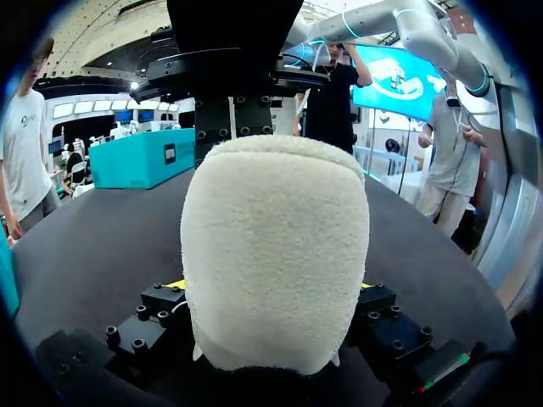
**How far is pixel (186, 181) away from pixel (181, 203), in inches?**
around 6.0 inches

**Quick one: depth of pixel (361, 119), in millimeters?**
around 3987 millimeters

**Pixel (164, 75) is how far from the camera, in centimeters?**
around 7.0 centimeters

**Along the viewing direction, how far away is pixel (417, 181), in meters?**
around 1.430 meters

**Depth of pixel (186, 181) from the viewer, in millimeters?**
around 428 millimeters

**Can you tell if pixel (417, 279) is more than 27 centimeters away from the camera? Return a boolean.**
false

